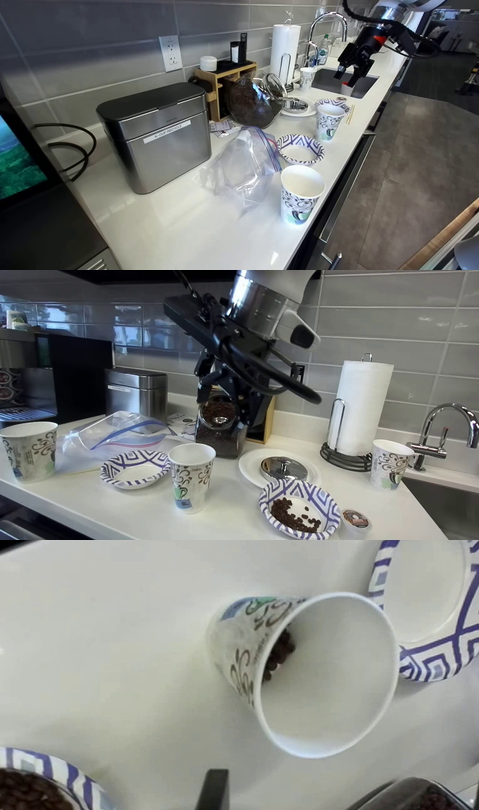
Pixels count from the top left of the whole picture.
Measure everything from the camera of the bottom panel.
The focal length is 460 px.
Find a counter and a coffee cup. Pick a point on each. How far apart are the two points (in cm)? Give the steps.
Counter: pixel (80, 650), depth ≈ 28.7 cm
Coffee cup: pixel (329, 682), depth ≈ 29.5 cm
Gap in the image plane ≈ 15.8 cm
Depth gap = 29.5 − 28.7 = 0.8 cm
Total distance = √(gap in the image plane² + depth gap²) = √(15.8² + 0.8²) = 15.8 cm
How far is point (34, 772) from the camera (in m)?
0.27
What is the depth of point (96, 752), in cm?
31.6
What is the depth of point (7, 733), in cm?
28.7
